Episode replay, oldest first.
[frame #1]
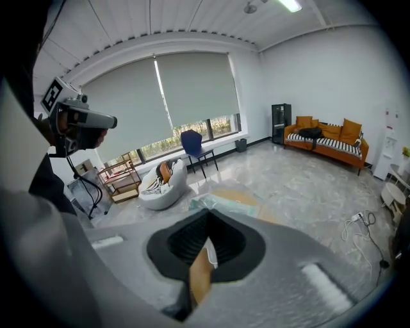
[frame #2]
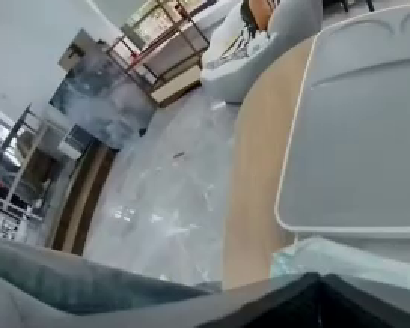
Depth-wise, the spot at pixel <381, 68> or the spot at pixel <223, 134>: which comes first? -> The spot at pixel <381, 68>.
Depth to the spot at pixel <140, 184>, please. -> 1.82 m.
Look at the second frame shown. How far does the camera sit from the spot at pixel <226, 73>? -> 1.17 m.
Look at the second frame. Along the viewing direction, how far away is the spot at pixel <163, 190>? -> 1.54 m.
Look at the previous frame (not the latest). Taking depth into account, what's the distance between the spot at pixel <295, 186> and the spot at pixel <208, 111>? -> 2.23 m.
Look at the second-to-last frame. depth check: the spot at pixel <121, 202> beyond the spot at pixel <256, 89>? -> No.
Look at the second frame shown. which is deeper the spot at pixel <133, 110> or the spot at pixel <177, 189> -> The spot at pixel <133, 110>.
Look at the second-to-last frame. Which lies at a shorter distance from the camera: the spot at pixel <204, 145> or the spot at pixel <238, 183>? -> The spot at pixel <238, 183>.
